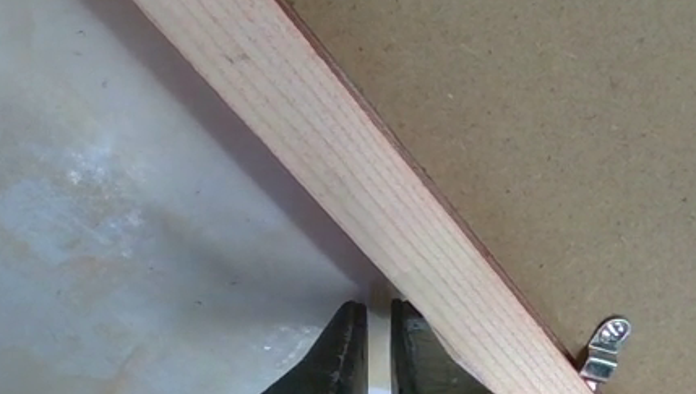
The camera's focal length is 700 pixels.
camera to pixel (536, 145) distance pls 13.9 cm
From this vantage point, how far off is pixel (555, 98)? 13.6 cm
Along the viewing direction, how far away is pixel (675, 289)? 15.9 cm
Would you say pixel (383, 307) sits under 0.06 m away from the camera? no
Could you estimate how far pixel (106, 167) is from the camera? 13.1 cm
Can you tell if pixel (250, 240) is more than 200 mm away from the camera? no
